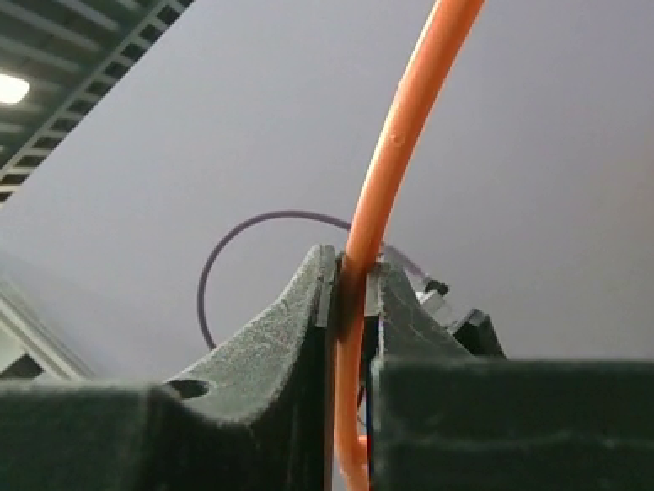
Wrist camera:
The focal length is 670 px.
depth at the spot at column 479, row 179:
924 mm
far object the spot at column 29, row 105 vs the spot at column 292, row 382:
the spot at column 29, row 105
distance from the spot at column 319, row 302 to the spot at column 96, row 17:
3544 mm
real distance the spot at column 292, row 382 to the spot at column 511, row 237:
894 mm
extra camera distance the spot at column 96, row 17 compared to the spot at column 511, row 237:
2342 mm
the spot at column 59, row 178 to the spot at column 319, row 302 depth separation:
898 mm
